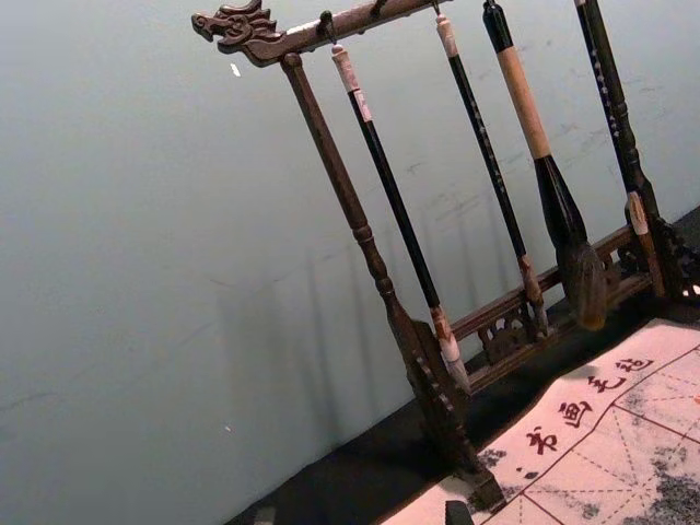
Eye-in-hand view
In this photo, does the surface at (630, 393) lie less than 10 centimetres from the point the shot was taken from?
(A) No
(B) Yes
A
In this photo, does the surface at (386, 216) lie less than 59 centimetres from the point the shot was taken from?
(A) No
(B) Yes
B
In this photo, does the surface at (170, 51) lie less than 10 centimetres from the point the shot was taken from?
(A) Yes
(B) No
B
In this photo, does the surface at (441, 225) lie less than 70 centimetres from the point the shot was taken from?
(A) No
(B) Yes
B
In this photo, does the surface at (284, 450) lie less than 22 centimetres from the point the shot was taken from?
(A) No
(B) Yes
A
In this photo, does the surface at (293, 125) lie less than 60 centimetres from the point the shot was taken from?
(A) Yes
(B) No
A
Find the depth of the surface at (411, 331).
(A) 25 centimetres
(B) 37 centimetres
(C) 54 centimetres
A
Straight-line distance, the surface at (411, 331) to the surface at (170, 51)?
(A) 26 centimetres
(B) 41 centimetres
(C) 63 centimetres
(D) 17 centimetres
A
